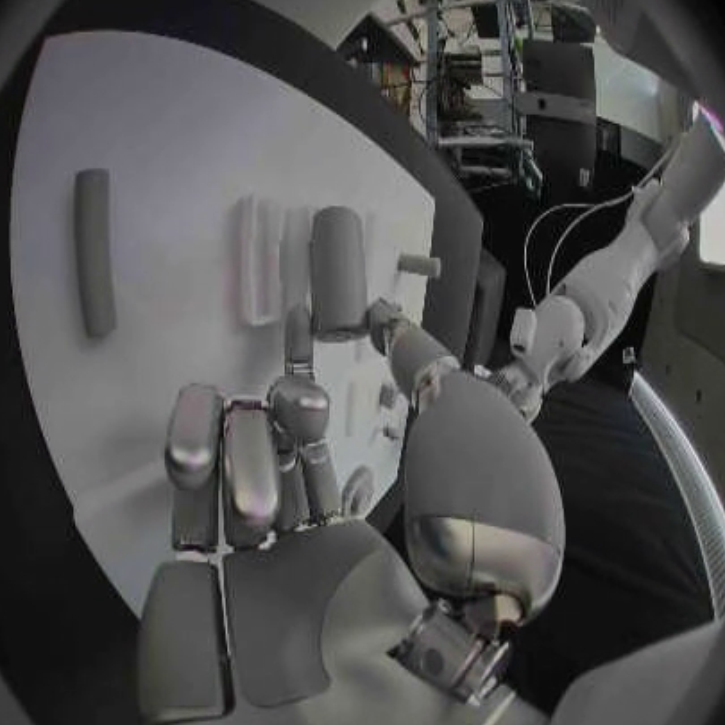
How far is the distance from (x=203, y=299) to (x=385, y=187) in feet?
0.601

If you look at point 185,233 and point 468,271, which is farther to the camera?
point 468,271

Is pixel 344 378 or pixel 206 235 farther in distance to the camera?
pixel 344 378

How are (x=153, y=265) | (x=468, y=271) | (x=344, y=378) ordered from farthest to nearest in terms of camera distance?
1. (x=468, y=271)
2. (x=344, y=378)
3. (x=153, y=265)

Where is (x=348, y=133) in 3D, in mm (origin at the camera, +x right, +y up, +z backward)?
(-9, 143, -156)

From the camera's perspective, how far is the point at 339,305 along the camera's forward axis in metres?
0.128

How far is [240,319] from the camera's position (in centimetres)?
12.5

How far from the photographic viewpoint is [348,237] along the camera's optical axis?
130 millimetres

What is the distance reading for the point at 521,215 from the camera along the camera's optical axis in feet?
7.002

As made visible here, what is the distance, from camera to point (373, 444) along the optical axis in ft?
0.992

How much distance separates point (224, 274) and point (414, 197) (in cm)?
23.2

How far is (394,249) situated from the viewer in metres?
0.237

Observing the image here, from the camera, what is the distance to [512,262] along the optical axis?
2.362m

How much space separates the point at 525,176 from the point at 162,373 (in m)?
1.465

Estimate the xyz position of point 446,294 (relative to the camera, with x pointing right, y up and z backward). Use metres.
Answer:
(0.160, 0.104, -0.437)

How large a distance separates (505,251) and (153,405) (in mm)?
3083

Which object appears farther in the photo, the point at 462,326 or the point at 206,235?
the point at 462,326

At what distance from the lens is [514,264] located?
235.4 centimetres

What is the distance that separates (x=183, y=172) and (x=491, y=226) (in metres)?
3.095

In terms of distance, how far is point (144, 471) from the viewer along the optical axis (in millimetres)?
88

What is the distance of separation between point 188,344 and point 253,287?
0.042 meters

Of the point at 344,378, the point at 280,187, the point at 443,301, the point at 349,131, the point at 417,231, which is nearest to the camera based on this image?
the point at 280,187

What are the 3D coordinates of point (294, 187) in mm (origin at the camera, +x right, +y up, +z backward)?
(-41, 89, -132)
